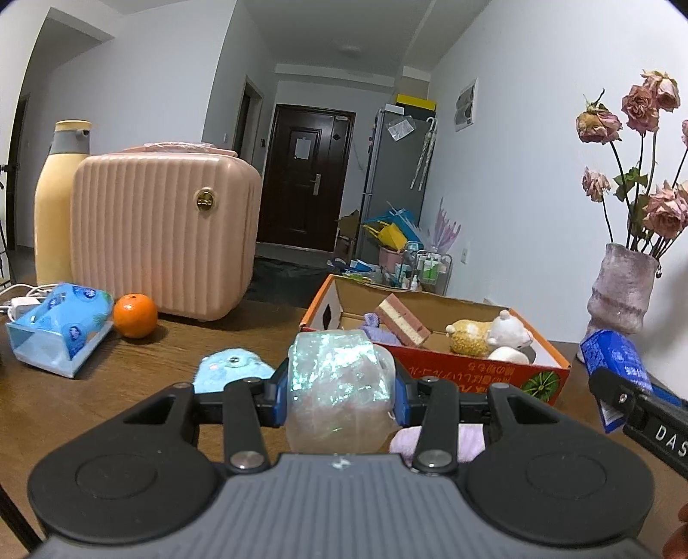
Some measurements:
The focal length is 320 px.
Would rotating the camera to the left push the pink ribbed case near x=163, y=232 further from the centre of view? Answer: No.
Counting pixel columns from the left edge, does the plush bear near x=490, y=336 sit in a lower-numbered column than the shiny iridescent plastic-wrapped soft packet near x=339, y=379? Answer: No.
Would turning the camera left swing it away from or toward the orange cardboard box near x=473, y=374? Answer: Away from.
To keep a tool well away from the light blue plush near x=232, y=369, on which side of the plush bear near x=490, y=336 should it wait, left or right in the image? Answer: Right.
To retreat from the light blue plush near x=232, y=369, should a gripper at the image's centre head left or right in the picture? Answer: Right.
